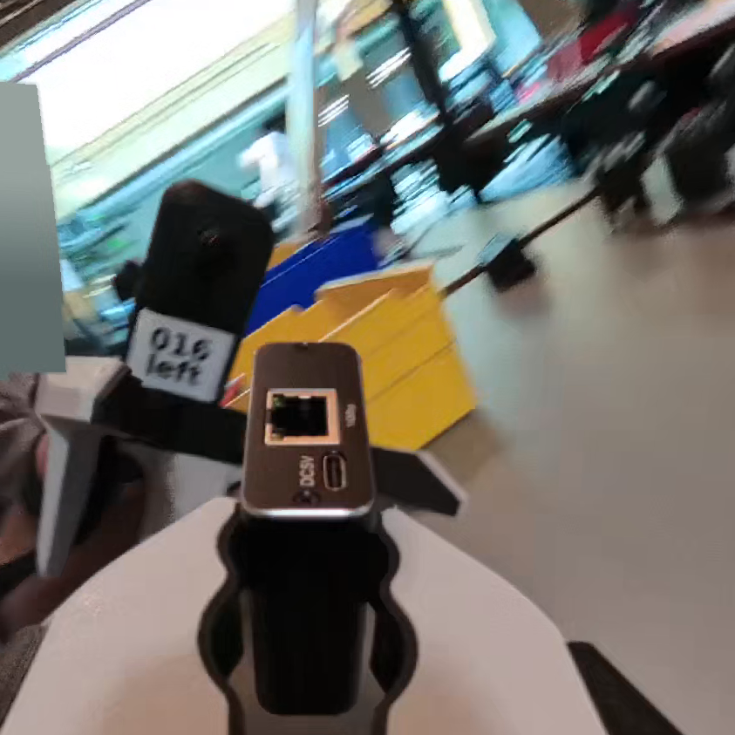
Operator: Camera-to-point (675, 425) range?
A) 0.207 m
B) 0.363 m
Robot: B
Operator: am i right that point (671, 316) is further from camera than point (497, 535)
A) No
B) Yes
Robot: B
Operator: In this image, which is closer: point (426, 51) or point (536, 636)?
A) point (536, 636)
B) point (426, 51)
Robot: A
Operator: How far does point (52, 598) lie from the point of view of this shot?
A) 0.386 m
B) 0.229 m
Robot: B
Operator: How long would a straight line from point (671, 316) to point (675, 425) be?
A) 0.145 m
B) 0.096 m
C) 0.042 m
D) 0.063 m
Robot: A
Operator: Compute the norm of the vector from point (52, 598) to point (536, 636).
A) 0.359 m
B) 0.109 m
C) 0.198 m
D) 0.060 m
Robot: C
